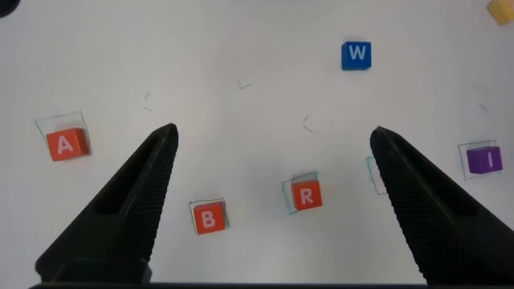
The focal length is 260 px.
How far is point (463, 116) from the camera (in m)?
0.323
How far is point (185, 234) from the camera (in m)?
0.293
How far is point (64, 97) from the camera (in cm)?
28.2
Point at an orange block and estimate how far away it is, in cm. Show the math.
Location: (67, 140)
Edge pixels: (64, 130), (70, 157)
Span in pixels = sqrt((70 - 64)^2 + (157 - 130)^2) = 28 px
True span ≈ 2.9 cm
Distance from the camera = focal length * true span / span in pixels = 260 * 2.9 / 28 = 26.9 cm
